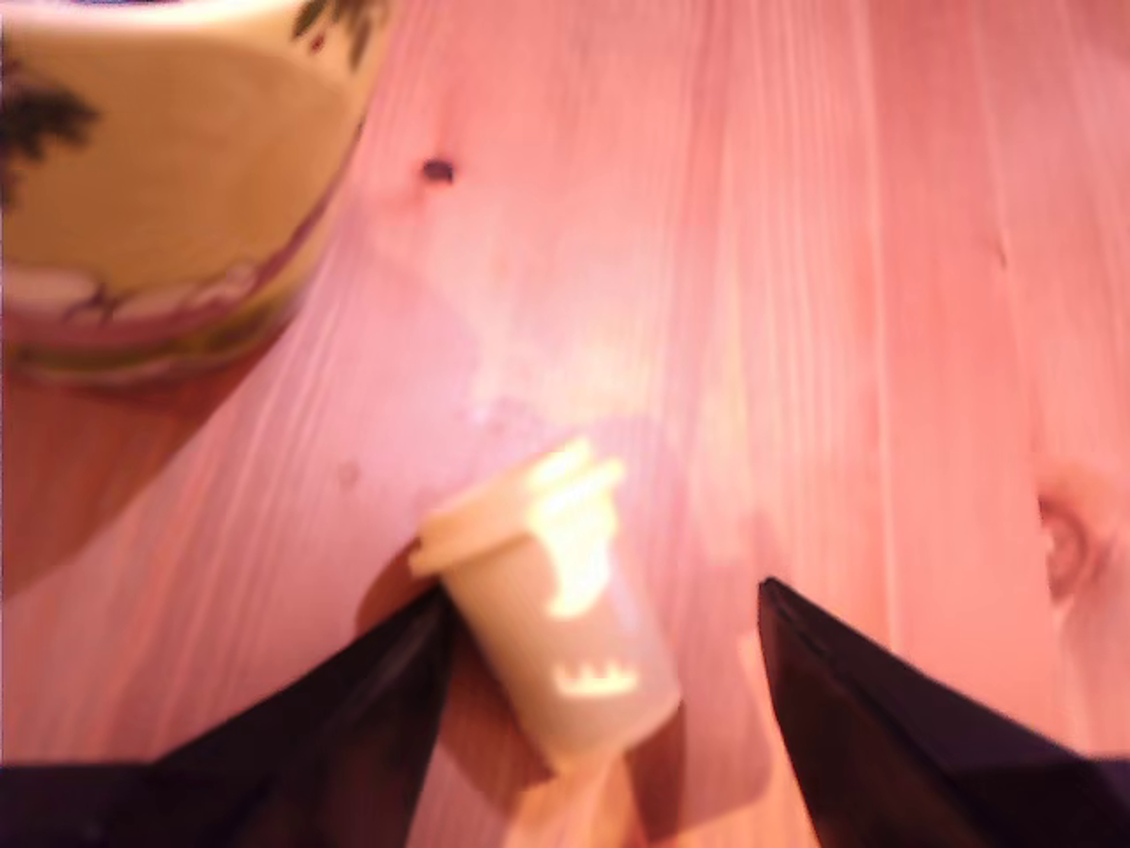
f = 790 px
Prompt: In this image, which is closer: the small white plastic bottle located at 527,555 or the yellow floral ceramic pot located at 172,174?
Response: yellow floral ceramic pot

